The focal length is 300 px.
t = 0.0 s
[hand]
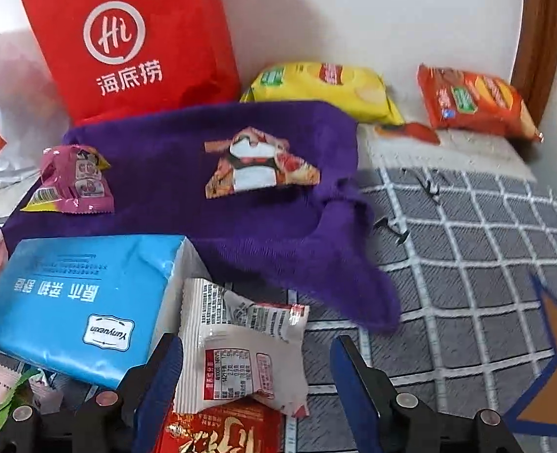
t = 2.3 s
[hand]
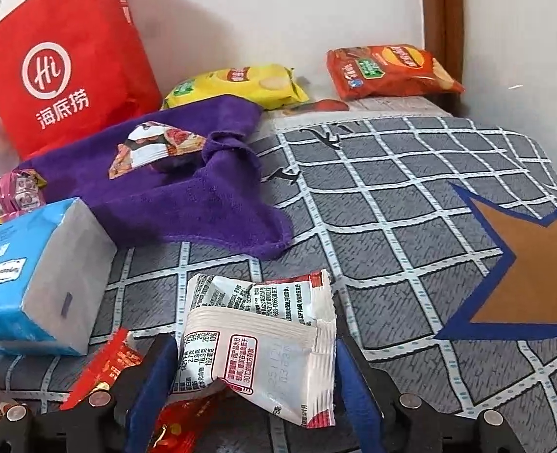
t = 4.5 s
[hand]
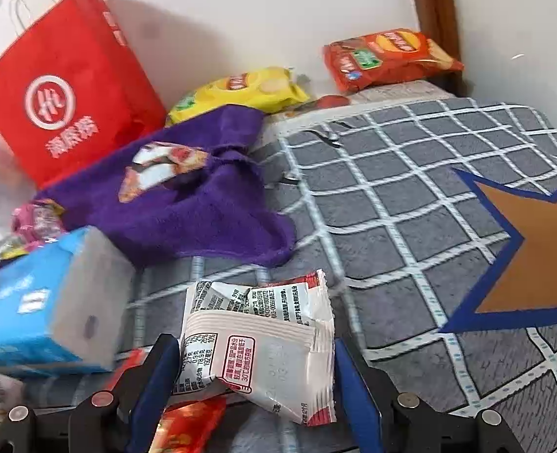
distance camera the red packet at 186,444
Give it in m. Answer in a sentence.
Measured from the camera, the red packet at 186,444 is 0.097 meters away.
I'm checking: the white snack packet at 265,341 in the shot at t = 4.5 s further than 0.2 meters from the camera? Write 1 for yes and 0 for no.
0
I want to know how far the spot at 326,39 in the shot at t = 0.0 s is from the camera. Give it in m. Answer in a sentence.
Along the camera's viewing axis, the spot at 326,39 in the shot at t = 0.0 s is 0.365 meters out.
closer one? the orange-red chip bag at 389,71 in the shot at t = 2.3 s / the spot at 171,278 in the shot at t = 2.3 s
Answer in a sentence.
Of the orange-red chip bag at 389,71 in the shot at t = 2.3 s and the spot at 171,278 in the shot at t = 2.3 s, the camera is closer to the spot at 171,278 in the shot at t = 2.3 s.
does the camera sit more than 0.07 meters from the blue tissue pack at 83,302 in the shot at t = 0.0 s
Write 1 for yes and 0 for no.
1
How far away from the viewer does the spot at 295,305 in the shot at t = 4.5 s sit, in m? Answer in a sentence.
The range from the camera to the spot at 295,305 in the shot at t = 4.5 s is 0.115 meters.
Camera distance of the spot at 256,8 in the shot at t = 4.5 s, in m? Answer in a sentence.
Relative to the camera, the spot at 256,8 in the shot at t = 4.5 s sits at a depth of 0.368 meters.
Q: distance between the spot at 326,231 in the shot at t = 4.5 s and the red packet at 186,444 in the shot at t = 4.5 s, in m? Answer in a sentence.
Measured point to point, the spot at 326,231 in the shot at t = 4.5 s and the red packet at 186,444 in the shot at t = 4.5 s are 0.135 meters apart.
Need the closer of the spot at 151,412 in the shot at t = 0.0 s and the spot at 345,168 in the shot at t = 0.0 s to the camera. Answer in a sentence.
Depth-wise, of the spot at 151,412 in the shot at t = 0.0 s and the spot at 345,168 in the shot at t = 0.0 s, the nearer is the spot at 151,412 in the shot at t = 0.0 s.
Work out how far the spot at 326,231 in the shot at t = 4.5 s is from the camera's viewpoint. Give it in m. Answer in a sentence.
The spot at 326,231 in the shot at t = 4.5 s is at a depth of 0.176 meters.
